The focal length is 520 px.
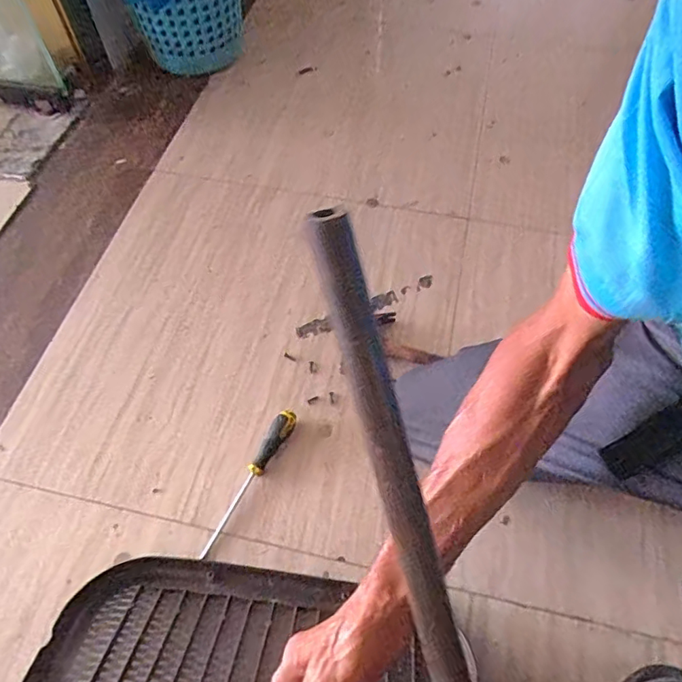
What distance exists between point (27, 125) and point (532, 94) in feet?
3.274

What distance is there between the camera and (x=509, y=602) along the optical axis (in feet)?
1.960

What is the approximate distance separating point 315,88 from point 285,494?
913 millimetres

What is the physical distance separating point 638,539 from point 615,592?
70 millimetres

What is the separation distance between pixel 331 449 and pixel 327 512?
0.080 meters

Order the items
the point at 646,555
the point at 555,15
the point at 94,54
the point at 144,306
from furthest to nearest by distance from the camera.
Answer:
the point at 555,15
the point at 94,54
the point at 144,306
the point at 646,555

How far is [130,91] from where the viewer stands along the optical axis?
3.823 feet

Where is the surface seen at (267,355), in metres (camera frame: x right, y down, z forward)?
(-0.108, 0.022, 0.772)

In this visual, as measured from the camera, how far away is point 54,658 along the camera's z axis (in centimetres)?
51.4

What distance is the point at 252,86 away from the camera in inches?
43.53

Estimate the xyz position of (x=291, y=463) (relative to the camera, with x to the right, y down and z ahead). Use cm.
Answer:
(-6.5, 15.9, 67.9)

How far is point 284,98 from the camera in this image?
1.072 metres

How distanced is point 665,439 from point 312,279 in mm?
547

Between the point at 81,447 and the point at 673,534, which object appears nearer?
the point at 673,534

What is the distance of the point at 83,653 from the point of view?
52.3 cm

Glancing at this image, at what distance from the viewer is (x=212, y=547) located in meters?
0.622

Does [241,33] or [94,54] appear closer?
[94,54]

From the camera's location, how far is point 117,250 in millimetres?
870

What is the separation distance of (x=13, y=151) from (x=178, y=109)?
313 millimetres

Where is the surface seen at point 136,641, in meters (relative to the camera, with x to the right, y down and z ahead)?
(-0.211, 0.310, 0.539)

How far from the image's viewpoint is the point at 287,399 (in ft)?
2.387

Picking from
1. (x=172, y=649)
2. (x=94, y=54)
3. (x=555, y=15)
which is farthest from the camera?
(x=555, y=15)

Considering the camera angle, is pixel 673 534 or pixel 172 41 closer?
pixel 673 534
